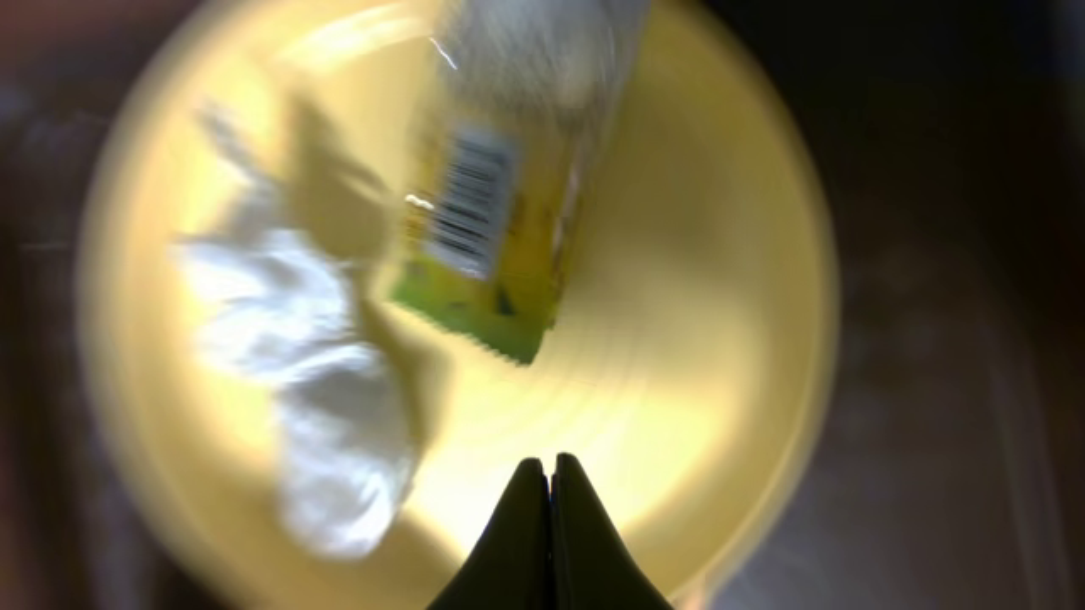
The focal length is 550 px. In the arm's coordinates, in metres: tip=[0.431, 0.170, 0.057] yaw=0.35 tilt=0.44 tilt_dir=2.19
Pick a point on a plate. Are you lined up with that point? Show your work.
Plate: pixel (672, 387)
Going straight down, the gripper lands at: (564, 427)
Gap right in the image ≈ 0.029 m
Gap up in the image ≈ 0.012 m
Image right, in the arm's axes = (cos(yaw), sin(yaw)) = (cos(0.35), sin(0.35)) = (0.939, 0.343)
Image up, in the arm's axes = (-sin(yaw), cos(yaw)) = (-0.343, 0.939)
Move = gap right × image right + gap up × image up = 0.029 × (0.939, 0.343) + 0.012 × (-0.343, 0.939) = (0.023, 0.021) m
New position = tip + move = (0.431, 0.170) + (0.023, 0.021) = (0.454, 0.191) m
Length of the move = √(0.023² + 0.021²) = 0.031 m
Lined up (within 0.02 m)? 0.031 ≥ 0.02, so no
